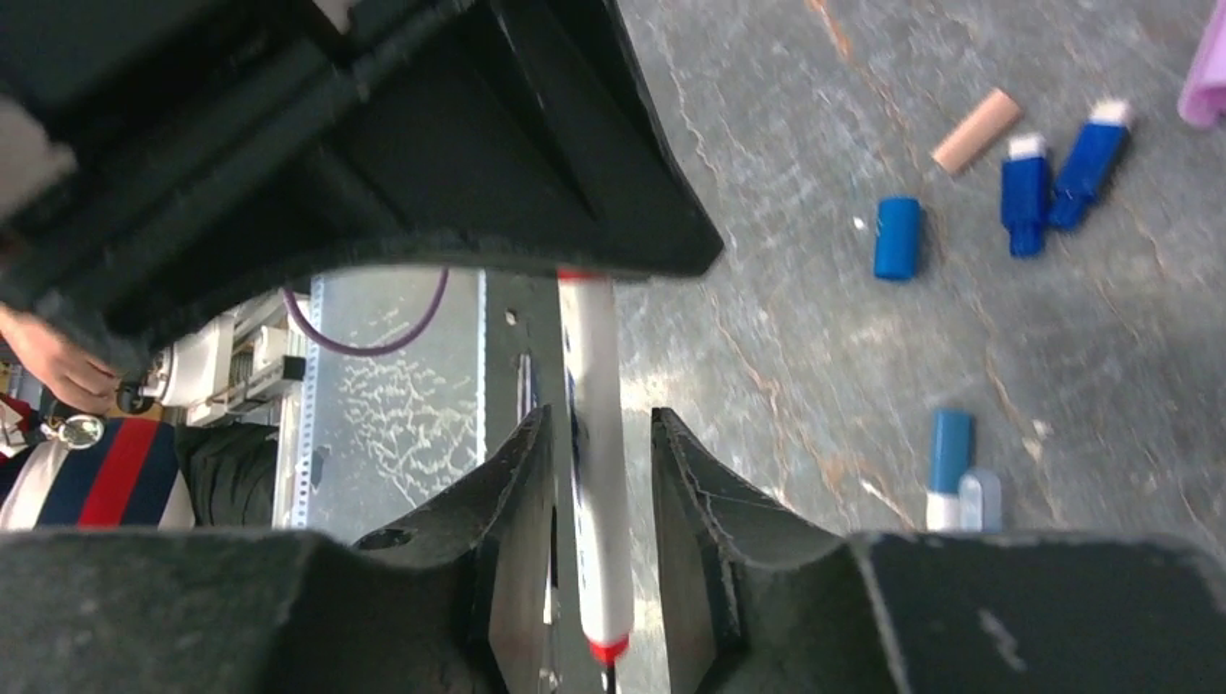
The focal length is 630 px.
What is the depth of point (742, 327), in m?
0.304
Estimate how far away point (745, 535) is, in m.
0.075
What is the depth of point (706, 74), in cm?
34.4
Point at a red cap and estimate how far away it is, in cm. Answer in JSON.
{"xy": [610, 651], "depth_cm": 15.0}
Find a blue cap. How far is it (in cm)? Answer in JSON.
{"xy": [899, 213], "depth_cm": 24.2}
